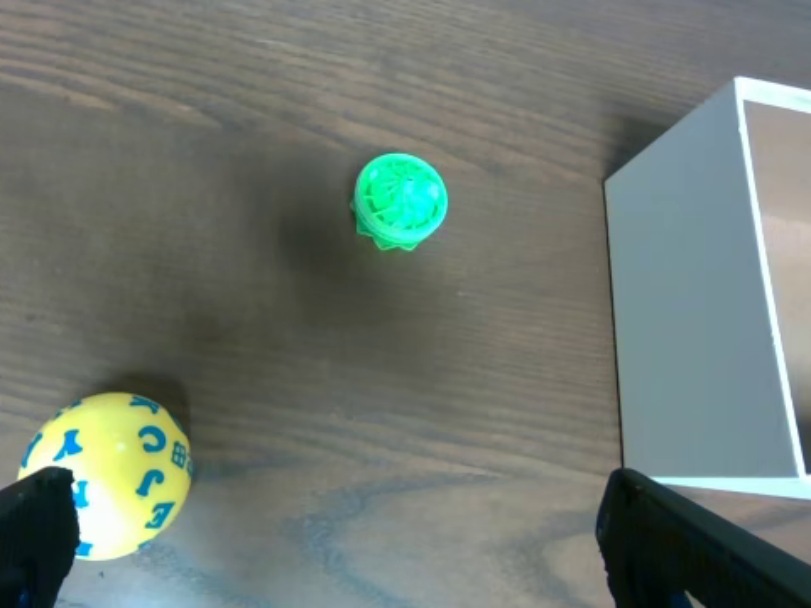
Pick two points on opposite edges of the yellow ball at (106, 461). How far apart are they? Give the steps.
Real size ≈ 6.0 cm
Endpoints: (66, 408), (159, 530)
Size in the image = √((159 − 66)² + (530 − 408)²) = 153 px
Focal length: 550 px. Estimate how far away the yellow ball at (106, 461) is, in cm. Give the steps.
Distance from the camera = focal length × real size / size in the image = 550 × 6.0 / 153 = 21.6 cm
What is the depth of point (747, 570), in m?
0.064
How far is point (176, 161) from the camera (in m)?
0.309
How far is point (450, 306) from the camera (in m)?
0.310
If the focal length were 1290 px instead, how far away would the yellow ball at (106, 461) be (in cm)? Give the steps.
Distance from the camera = focal length × real size / size in the image = 1290 × 6.0 / 153 = 50.6 cm
